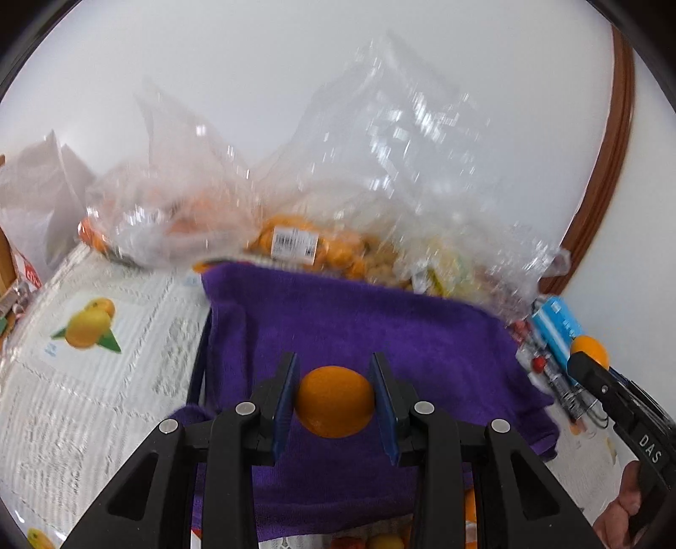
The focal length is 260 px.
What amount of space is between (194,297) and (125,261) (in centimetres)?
10.4

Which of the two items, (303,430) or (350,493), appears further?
(303,430)

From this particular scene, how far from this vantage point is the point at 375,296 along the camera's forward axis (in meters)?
0.27

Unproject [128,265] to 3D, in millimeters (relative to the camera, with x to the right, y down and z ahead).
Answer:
(-234, -32, 227)

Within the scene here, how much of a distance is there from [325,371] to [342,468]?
101 millimetres

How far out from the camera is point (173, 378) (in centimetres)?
16.4

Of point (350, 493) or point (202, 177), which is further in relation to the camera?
point (202, 177)

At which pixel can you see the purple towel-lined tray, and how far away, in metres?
(380, 325), 0.276 metres

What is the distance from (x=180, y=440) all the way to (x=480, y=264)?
33.1 centimetres

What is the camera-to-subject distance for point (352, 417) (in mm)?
92

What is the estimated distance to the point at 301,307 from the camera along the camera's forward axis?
0.831ft

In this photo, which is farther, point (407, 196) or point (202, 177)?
point (202, 177)

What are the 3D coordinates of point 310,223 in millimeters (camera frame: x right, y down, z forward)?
(-26, -82, 293)

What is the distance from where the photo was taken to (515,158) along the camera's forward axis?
328 millimetres

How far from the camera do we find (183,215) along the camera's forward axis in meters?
0.20

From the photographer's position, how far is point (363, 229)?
31.4cm

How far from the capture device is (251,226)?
200mm

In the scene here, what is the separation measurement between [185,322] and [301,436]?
0.14 m
